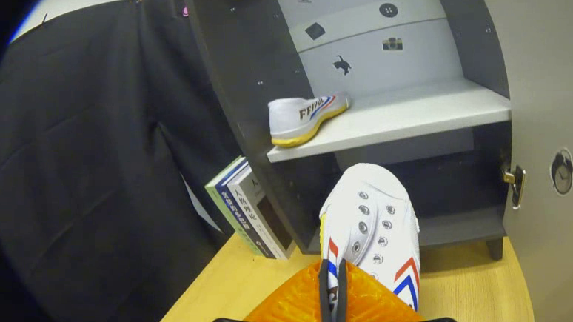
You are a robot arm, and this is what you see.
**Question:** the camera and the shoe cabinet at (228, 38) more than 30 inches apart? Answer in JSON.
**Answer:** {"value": false}

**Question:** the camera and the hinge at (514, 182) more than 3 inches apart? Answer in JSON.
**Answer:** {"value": true}

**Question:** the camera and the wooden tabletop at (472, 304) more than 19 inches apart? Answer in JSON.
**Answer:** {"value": false}

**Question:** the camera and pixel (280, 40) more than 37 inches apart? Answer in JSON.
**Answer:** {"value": false}

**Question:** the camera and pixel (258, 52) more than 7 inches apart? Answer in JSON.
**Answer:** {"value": true}

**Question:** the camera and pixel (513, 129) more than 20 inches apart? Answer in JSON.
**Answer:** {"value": false}

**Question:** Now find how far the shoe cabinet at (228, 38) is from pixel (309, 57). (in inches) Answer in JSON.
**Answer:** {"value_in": 10.1}

